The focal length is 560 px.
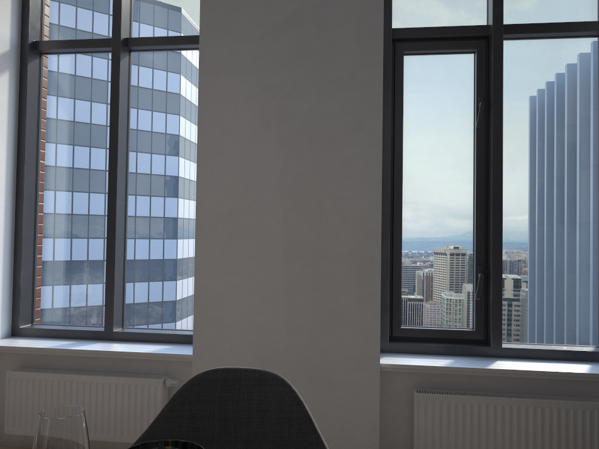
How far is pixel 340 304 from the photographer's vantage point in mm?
2918

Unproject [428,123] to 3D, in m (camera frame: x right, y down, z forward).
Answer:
(0.77, -0.60, 3.34)

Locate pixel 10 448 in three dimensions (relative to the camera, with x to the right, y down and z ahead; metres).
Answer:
(-1.69, 1.31, 3.26)

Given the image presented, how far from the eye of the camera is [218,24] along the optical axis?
3039mm

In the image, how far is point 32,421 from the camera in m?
3.17

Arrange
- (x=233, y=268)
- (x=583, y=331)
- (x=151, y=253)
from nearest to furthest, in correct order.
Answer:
(x=233, y=268) → (x=583, y=331) → (x=151, y=253)

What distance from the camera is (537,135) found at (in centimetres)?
326

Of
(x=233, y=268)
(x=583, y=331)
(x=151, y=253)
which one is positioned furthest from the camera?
(x=151, y=253)

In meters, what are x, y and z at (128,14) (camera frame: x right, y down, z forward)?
(-1.10, -1.35, 3.57)

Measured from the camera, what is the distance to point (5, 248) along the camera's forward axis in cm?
345

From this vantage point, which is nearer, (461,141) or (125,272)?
(461,141)

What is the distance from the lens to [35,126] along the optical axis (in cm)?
364

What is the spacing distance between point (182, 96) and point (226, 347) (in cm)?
161

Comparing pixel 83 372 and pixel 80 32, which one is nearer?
pixel 83 372

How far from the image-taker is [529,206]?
3255 millimetres

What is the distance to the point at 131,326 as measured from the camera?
355cm

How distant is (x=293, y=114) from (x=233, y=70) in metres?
0.41

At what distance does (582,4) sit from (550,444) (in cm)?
245

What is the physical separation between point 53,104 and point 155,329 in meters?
1.62

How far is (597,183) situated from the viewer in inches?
126

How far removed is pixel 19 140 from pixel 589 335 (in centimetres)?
365

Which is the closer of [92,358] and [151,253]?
[92,358]

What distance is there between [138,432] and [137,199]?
4.60ft
